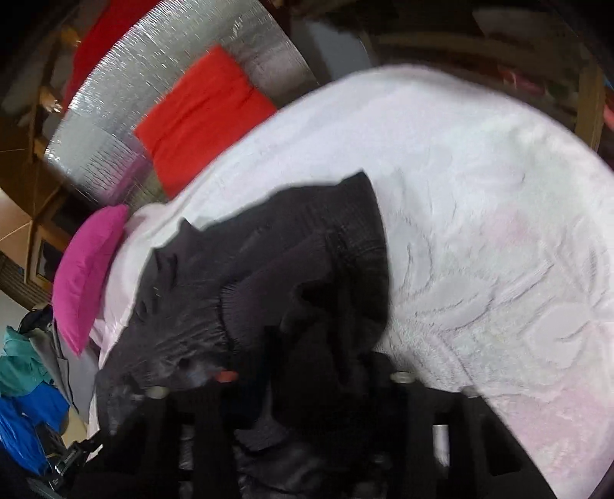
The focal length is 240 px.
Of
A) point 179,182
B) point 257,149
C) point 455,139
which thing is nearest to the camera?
point 455,139

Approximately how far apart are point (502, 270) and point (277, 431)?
0.155 meters

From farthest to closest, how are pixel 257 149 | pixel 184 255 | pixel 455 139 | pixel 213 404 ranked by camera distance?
pixel 257 149 → pixel 184 255 → pixel 455 139 → pixel 213 404

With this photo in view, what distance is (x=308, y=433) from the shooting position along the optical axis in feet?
0.286

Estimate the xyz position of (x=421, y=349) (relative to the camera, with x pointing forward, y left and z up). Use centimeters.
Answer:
(12.4, -6.6, -4.7)

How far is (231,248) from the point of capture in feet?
0.677

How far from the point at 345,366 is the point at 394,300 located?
6.4cm

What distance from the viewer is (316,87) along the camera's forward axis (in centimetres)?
62.0

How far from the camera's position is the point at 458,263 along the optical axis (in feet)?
0.422

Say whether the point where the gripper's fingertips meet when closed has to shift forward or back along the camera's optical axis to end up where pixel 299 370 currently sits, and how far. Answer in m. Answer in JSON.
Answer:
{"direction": "back", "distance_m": 0.027}

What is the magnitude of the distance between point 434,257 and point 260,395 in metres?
0.129

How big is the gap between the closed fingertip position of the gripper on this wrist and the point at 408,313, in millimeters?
61

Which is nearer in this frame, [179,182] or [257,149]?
[257,149]

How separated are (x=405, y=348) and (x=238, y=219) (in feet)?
0.615

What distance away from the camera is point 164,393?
0.212 ft

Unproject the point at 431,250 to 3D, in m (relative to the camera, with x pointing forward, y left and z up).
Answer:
(0.142, -0.080, 0.013)

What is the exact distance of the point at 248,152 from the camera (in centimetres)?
37.9

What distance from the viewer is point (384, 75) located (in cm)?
30.3

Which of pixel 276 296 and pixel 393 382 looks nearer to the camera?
pixel 393 382

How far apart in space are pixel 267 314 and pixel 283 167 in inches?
8.33

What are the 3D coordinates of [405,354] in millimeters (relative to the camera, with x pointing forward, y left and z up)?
(128, -57, -51)

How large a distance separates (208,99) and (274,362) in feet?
2.244

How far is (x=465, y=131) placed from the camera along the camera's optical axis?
16.5 centimetres

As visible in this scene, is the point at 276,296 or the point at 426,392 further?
the point at 276,296

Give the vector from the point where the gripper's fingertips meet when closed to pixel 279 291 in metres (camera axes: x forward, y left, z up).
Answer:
(0.010, 0.020, 0.024)

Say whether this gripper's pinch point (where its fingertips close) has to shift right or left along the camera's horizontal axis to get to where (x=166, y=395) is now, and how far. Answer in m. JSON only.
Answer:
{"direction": "left", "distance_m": 0.053}

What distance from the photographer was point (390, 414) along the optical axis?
0.068 meters
